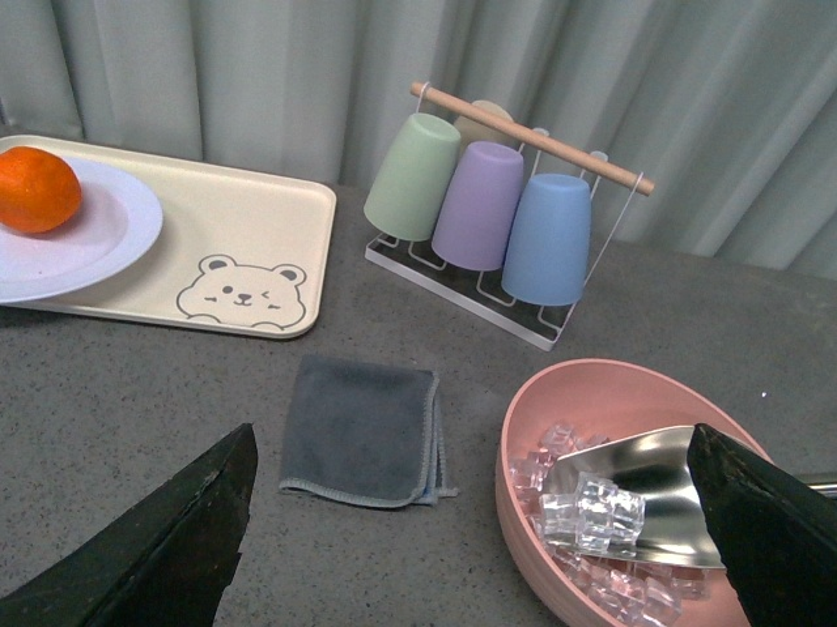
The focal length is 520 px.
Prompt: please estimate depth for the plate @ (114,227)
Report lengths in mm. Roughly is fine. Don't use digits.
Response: five hundred twenty-six millimetres

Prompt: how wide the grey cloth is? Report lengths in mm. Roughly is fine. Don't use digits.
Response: one hundred twenty-three millimetres

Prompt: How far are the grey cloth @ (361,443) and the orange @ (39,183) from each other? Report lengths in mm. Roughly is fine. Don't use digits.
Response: three hundred seventy-six millimetres

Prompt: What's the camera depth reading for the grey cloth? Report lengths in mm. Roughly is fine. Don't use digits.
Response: four hundred two millimetres

